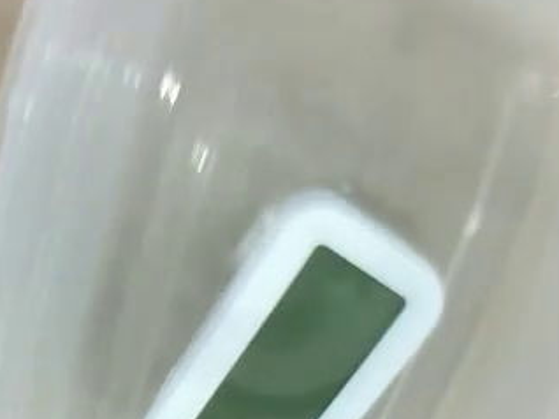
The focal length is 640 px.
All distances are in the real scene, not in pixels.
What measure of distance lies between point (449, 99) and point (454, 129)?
0.51 inches

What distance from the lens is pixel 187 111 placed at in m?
0.270

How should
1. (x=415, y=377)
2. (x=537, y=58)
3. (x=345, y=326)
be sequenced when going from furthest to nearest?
(x=415, y=377) > (x=537, y=58) > (x=345, y=326)

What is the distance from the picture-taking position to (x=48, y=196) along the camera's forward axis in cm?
27.3

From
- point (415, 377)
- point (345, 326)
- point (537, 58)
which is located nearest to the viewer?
point (345, 326)

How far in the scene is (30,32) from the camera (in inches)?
10.23

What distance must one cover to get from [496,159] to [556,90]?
0.041m

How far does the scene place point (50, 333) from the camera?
0.286m

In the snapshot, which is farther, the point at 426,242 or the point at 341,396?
the point at 426,242

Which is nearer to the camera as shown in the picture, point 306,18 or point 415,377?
point 306,18

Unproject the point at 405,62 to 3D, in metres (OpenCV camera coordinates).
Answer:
(0.052, -0.062, 0.261)

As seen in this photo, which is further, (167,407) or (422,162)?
(422,162)

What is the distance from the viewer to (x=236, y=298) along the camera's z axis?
0.758 ft

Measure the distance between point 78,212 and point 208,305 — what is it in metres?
0.072

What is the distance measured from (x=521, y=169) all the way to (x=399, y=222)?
59 mm

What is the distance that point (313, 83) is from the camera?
26.5 cm

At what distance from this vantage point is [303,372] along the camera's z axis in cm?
23.8

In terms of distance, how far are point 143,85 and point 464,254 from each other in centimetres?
15.6

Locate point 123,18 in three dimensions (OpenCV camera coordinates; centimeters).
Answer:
(-6.4, -8.2, 25.8)

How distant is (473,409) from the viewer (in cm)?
28.0

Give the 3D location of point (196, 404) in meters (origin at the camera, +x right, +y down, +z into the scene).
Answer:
(-0.033, 0.075, 0.241)

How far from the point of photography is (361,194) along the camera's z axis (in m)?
0.273

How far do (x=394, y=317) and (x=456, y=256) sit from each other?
5.9cm
